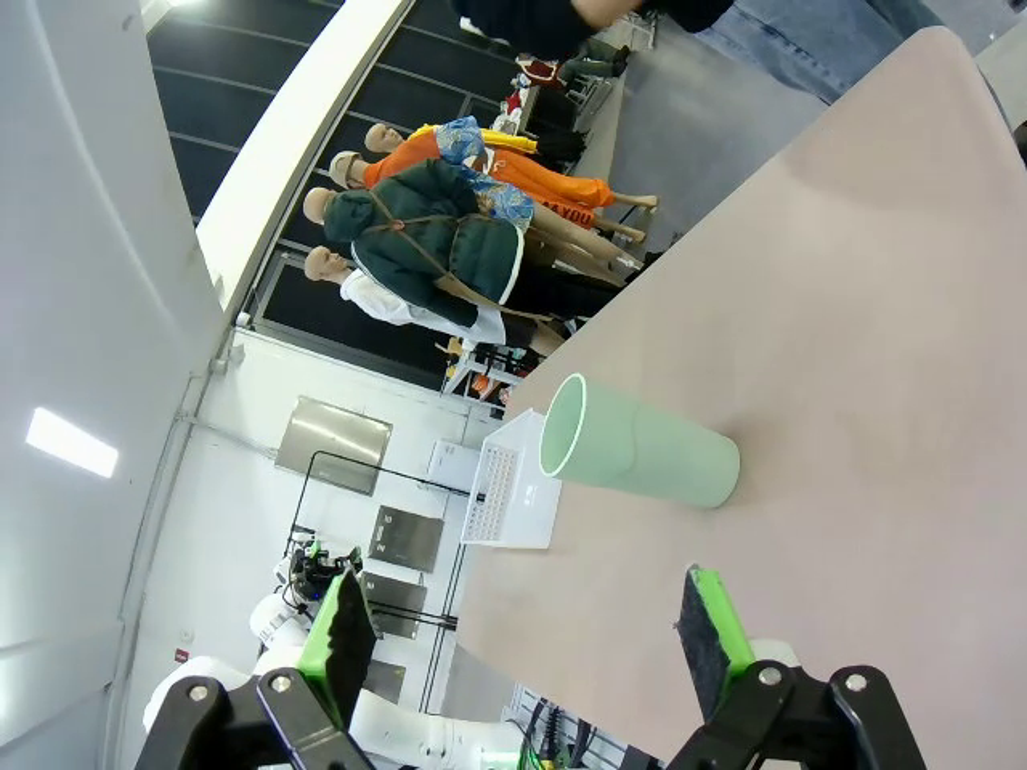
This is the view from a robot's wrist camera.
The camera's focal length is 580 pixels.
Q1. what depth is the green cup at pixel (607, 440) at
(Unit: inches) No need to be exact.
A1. 17 inches.

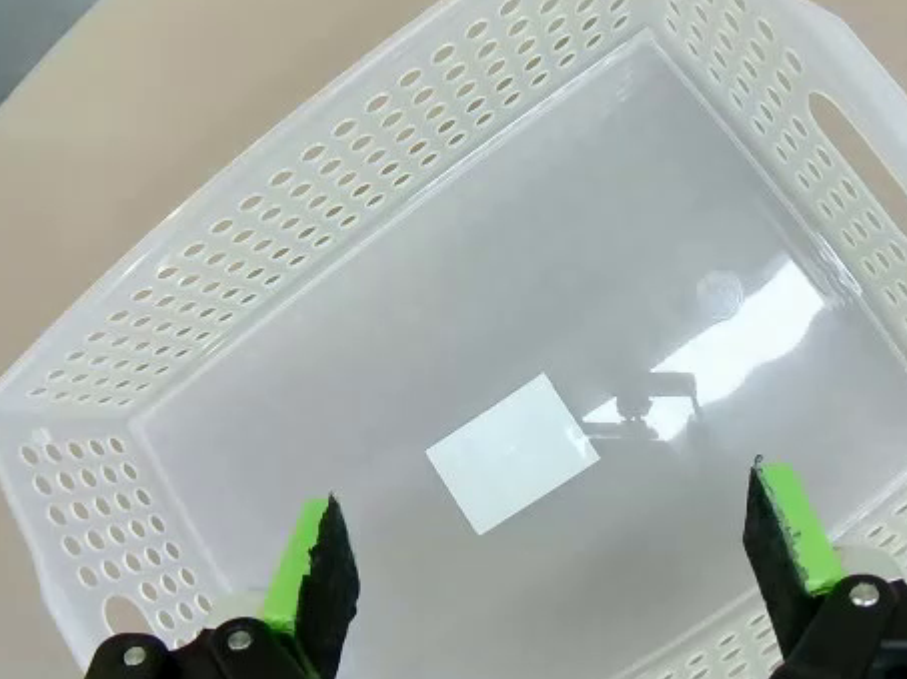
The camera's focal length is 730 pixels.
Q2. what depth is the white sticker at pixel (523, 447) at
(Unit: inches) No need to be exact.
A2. 10 inches.

